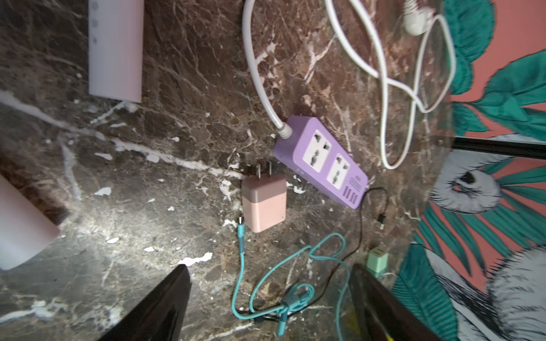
the pink charger block depth value: 18 cm
